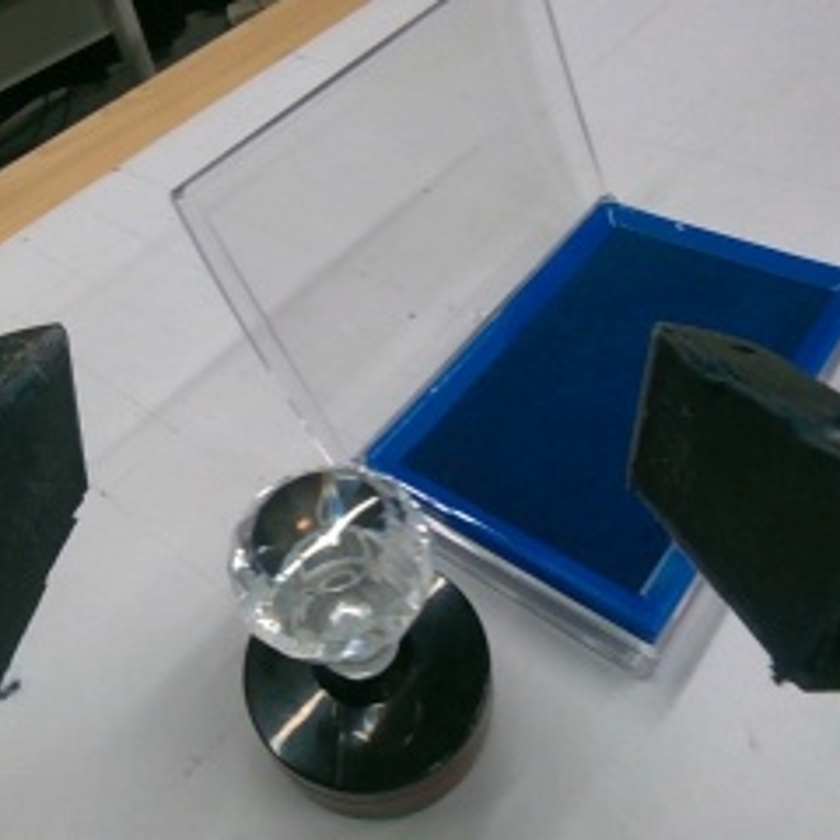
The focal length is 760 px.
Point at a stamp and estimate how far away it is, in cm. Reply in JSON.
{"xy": [348, 614], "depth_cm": 12.2}
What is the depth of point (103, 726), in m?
0.185
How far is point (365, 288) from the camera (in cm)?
21.3
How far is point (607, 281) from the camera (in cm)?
23.2
